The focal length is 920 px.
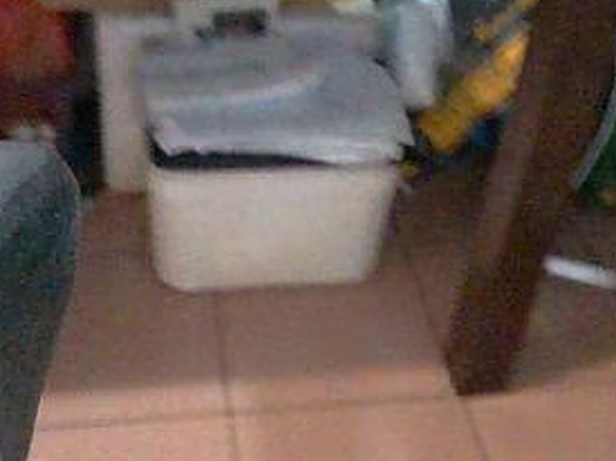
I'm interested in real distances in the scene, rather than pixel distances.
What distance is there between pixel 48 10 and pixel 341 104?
40.7cm

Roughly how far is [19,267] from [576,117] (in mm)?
820

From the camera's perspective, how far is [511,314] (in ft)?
3.337

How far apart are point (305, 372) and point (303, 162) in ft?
0.824

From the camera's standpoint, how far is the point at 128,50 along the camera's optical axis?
1.167 meters

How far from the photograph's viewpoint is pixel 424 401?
108.6 centimetres

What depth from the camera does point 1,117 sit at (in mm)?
1242

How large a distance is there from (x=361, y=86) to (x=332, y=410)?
15.33 inches

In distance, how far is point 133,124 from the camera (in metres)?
1.248

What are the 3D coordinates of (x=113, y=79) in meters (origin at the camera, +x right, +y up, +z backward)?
(-0.256, 0.200, -1.195)

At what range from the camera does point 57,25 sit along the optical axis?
1198 millimetres

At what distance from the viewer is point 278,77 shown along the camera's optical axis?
3.609ft

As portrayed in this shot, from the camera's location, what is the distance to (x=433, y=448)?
103.9 centimetres

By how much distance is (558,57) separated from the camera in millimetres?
798

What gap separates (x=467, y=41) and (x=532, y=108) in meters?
0.360

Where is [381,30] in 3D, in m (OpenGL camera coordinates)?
(0.101, 0.272, -1.219)

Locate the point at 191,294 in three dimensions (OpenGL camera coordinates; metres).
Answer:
(-0.148, -0.080, -1.184)

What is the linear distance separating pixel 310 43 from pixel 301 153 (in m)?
0.200
